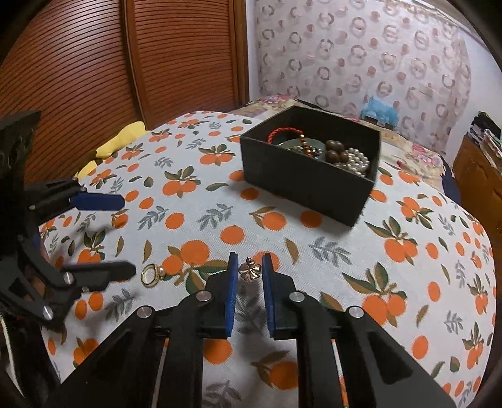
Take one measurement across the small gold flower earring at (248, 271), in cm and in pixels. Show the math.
Real size ≈ 1.5 cm
Edges: (243, 280), (256, 262)
Apparent size = √((256 - 243)² + (280 - 262)²) = 22 px
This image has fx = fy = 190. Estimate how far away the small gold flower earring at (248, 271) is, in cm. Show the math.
Depth = focal length · real size / apparent size = 190 · 1.5 / 22 = 13.0 cm
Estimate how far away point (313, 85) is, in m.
1.629
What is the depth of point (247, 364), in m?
0.098
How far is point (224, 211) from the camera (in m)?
0.189
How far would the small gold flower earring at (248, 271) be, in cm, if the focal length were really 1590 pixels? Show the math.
Depth = focal length · real size / apparent size = 1590 · 1.5 / 22 = 108.4 cm
